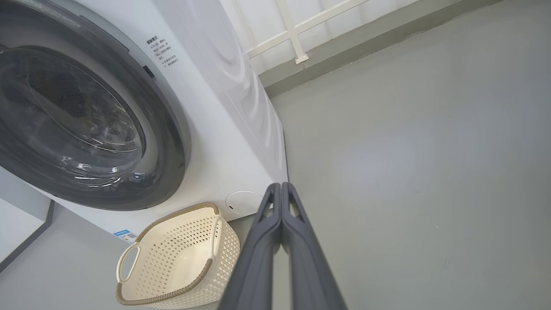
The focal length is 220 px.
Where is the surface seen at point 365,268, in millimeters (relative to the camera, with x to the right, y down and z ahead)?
(165, 209, 391)

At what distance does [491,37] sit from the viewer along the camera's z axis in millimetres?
676

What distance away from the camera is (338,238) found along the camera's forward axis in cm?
45.7

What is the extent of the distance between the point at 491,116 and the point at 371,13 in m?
0.84

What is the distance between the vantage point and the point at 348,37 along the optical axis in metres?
1.08

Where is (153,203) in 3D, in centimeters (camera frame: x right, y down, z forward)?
(-28.7, 11.5, 49.9)

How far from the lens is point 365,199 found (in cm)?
49.1

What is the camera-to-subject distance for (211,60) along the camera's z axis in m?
0.41

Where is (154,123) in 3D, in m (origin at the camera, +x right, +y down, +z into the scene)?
(-0.203, -0.054, 0.355)

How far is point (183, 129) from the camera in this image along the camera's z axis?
394 mm

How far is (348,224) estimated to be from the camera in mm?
468

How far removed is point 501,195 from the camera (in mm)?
366

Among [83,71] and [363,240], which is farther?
[363,240]

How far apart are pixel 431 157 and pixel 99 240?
124.2 cm

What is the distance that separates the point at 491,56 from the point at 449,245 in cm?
63.5

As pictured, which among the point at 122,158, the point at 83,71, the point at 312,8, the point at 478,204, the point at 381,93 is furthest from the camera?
the point at 312,8

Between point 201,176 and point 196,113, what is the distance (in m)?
0.17

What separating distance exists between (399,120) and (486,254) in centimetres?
38.8

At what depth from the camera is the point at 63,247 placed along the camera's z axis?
3.194 feet

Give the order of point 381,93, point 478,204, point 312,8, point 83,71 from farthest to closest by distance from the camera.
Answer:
1. point 312,8
2. point 381,93
3. point 478,204
4. point 83,71

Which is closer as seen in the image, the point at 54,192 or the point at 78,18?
the point at 78,18

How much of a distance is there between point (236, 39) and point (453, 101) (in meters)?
0.63

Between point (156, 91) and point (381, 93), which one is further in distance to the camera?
point (381, 93)
